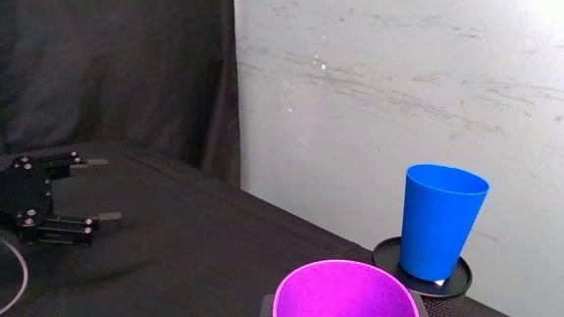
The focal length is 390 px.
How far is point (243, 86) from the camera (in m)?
0.99
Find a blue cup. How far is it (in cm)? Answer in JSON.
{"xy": [445, 197], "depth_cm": 27.3}
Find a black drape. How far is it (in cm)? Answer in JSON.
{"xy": [119, 36], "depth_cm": 74.3}
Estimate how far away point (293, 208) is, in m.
0.99
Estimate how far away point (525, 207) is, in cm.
63.2
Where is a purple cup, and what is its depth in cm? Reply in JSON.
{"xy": [345, 316], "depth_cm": 16.5}
